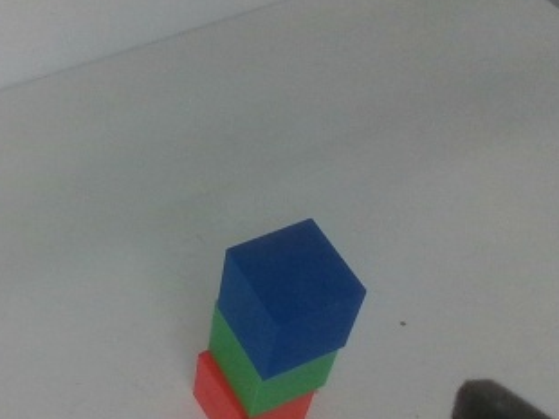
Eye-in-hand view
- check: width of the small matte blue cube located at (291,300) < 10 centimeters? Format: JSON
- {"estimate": true}
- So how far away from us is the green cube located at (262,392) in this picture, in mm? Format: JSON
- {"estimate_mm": 429}
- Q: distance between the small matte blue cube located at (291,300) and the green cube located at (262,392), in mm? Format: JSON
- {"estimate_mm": 69}
